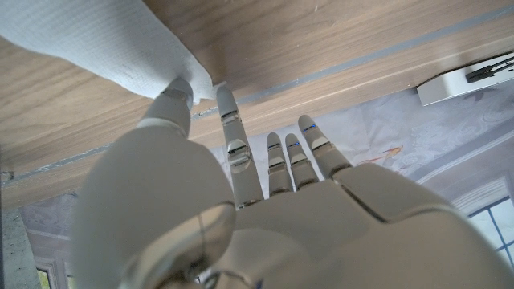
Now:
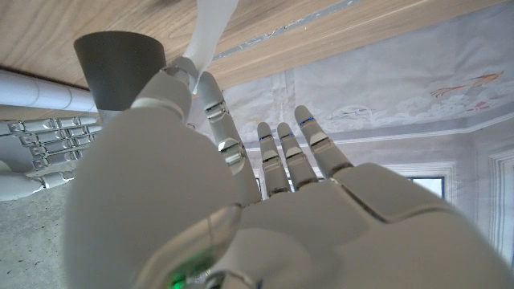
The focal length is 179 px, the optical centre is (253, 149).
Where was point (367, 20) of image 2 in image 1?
[290, 106]
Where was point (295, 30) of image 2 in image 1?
[217, 115]
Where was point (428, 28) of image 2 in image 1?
[341, 111]
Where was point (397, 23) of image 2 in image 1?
[317, 108]
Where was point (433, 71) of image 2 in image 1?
[354, 146]
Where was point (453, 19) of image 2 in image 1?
[357, 105]
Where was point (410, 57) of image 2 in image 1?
[333, 134]
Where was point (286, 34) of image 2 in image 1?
[207, 119]
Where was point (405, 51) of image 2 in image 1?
[329, 129]
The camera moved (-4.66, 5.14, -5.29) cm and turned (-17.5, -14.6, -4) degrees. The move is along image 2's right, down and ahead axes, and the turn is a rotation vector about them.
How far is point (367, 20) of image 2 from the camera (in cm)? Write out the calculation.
Match in image 1: (290, 106)
Lens distortion: small, but non-square pixels can throw off triangulation
Depth by eye ≈ 28.5 cm
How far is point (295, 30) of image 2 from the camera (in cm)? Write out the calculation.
Match in image 1: (217, 115)
Lens distortion: small, but non-square pixels can throw off triangulation
Depth by eye ≈ 26.6 cm
